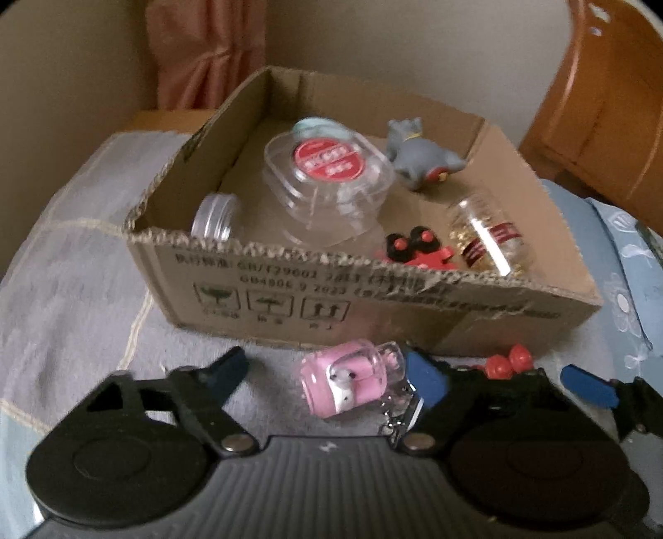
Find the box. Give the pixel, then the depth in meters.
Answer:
(373,299), 0.125 meters

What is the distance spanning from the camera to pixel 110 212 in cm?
19.7

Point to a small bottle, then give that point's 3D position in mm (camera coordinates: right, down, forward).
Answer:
[487, 236], at (99, -26, 173)

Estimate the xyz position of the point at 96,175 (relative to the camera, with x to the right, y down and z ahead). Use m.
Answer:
(-0.223, -0.098, 0.222)

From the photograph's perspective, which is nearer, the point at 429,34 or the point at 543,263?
the point at 543,263

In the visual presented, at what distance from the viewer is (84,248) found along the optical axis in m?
0.174

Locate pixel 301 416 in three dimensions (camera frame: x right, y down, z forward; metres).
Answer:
(-0.014, 0.071, 0.147)

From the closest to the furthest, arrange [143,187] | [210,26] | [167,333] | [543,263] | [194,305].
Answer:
[194,305] → [167,333] → [543,263] → [143,187] → [210,26]

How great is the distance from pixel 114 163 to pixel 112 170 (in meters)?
0.012

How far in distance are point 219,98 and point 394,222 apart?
489 millimetres

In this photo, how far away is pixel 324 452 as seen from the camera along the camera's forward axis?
5.7 centimetres

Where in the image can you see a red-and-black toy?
(419, 251)

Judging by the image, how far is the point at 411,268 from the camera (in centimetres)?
11.3

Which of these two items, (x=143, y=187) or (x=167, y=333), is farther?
(x=143, y=187)

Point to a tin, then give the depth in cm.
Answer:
[216,216], 13.0 cm

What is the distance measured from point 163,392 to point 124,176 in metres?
0.235

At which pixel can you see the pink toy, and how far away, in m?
[350, 382], 0.138 m

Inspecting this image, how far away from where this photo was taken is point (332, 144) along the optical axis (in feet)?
0.617

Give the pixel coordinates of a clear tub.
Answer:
(327,191)

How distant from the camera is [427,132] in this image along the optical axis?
0.298m

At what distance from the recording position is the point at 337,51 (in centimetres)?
64.5

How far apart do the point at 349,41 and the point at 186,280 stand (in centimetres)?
79.1

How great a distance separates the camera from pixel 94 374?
0.133 metres
